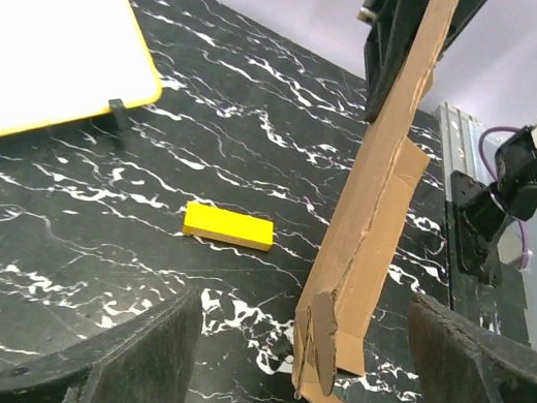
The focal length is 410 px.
<question>During a left-to-right gripper sweep in the camera's view, is the little yellow block @ (213, 222) reached before or after the gripper's present spot?
A: before
B: after</question>
<answer>A: before</answer>
<question>If a printed copy of the photo were rotated by 180 degrees once, where would the white framed board @ (63, 57) be, right or left?
A: left
B: right</question>
<answer>B: right</answer>
